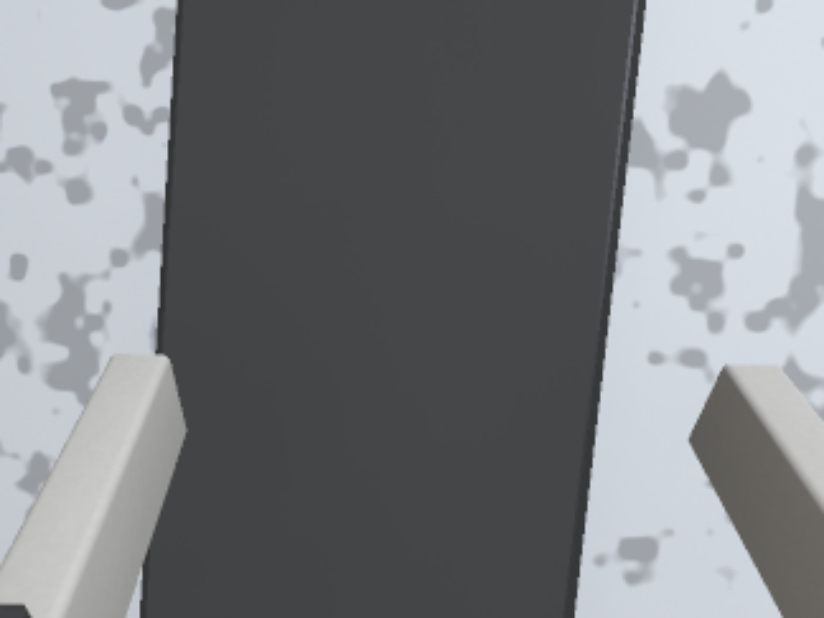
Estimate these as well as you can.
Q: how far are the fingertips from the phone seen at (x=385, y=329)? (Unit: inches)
0.6in.
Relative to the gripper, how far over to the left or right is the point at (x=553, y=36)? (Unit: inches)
Right by 0.6in.
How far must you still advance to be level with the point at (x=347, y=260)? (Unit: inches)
0.8in.
